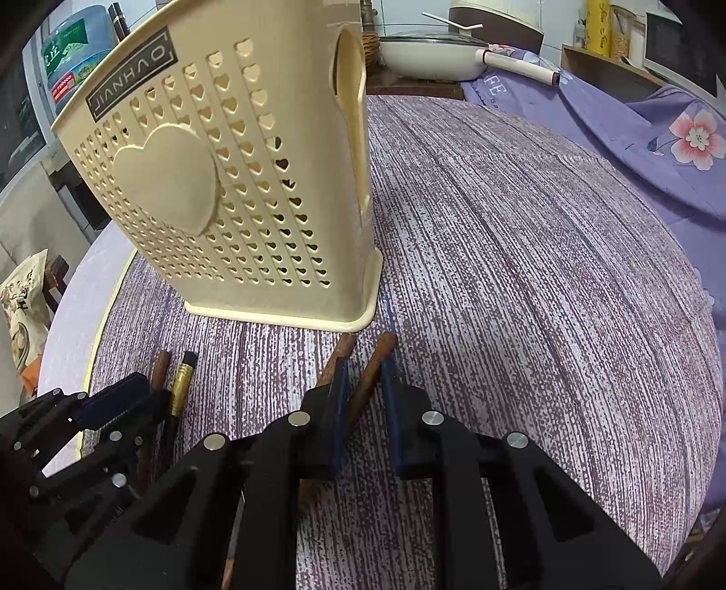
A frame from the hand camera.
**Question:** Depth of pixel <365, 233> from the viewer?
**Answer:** 12.7 centimetres

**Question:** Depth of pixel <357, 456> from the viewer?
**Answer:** 10.7 centimetres

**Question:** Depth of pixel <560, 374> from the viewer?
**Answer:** 11.3 centimetres

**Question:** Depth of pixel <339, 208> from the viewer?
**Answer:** 8.8 centimetres

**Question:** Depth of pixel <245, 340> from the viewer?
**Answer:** 14.9 centimetres

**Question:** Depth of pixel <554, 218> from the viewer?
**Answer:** 18.1 centimetres

